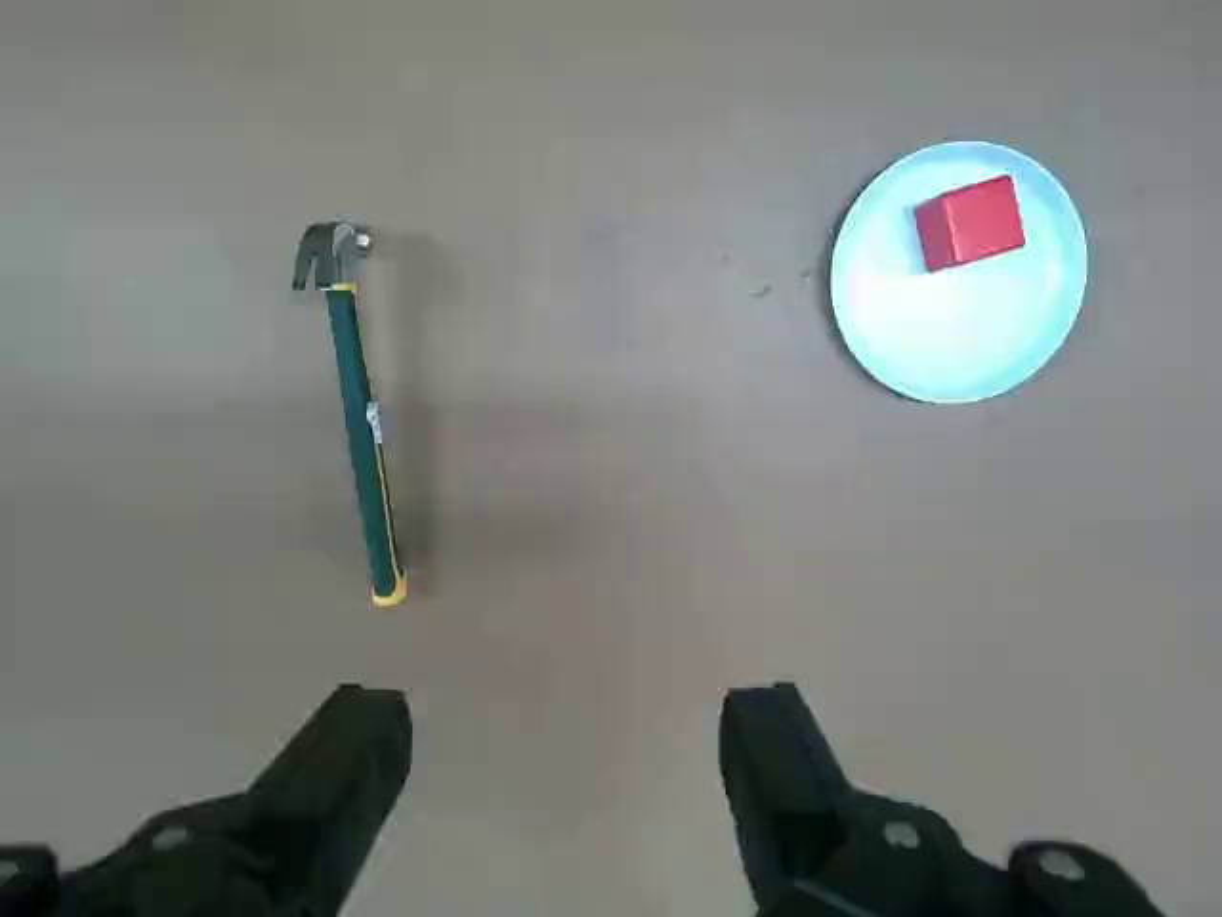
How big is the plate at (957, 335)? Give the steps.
Actual size ≈ 18.4 cm
Opposite edges: (959, 142), (959, 402)
Size in the image = 402 - 142 = 260 px
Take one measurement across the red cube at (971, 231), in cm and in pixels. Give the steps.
Actual size ≈ 4.7 cm
Opposite edges: (959, 190), (979, 258)
Size in the image = sqrt((979 - 959)^2 + (258 - 190)^2) = 71 px
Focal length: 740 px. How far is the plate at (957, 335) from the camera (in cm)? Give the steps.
Distance = focal length * actual size / size in the image = 740 * 18.4 / 260 = 52.4 cm
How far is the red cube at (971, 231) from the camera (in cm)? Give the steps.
Distance = focal length * actual size / size in the image = 740 * 4.7 / 71 = 49.0 cm
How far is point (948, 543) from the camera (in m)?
0.578
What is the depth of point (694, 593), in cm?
58.7
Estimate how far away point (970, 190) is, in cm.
49.0
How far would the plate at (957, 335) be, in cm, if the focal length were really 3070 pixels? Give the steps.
Distance = focal length * actual size / size in the image = 3070 * 18.4 / 260 = 217.3 cm
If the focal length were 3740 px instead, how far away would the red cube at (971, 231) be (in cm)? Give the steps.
Distance = focal length * actual size / size in the image = 3740 * 4.7 / 71 = 247.6 cm
